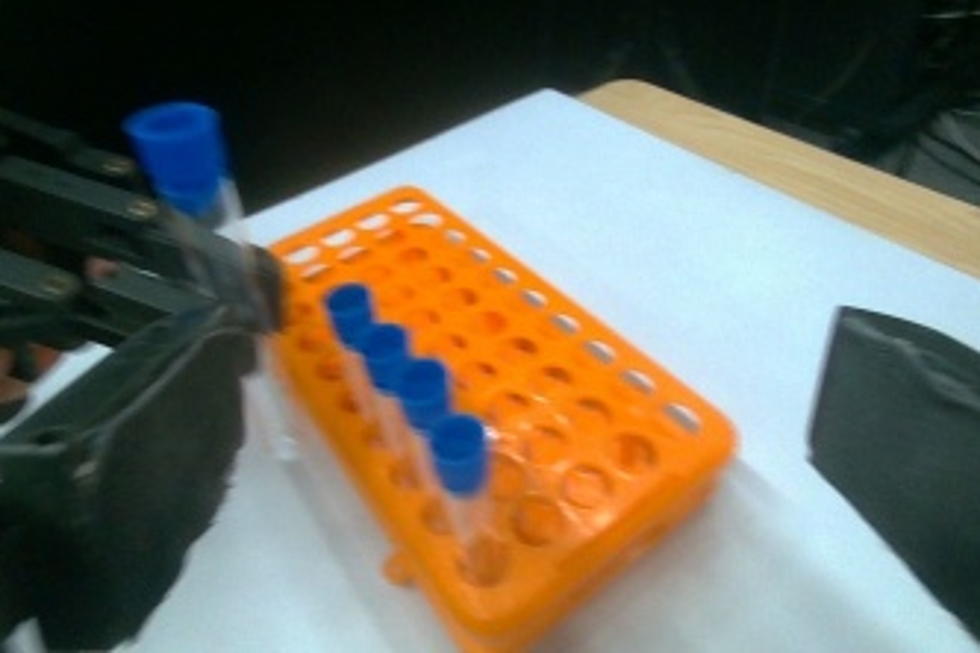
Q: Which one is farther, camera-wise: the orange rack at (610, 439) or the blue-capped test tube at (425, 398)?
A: Probably the orange rack.
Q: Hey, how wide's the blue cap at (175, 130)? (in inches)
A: Just about 0.7 inches.
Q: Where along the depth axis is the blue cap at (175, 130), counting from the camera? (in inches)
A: That's 5.3 inches.
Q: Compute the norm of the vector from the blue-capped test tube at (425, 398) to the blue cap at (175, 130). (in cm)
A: Roughly 8.8 centimeters in a straight line.
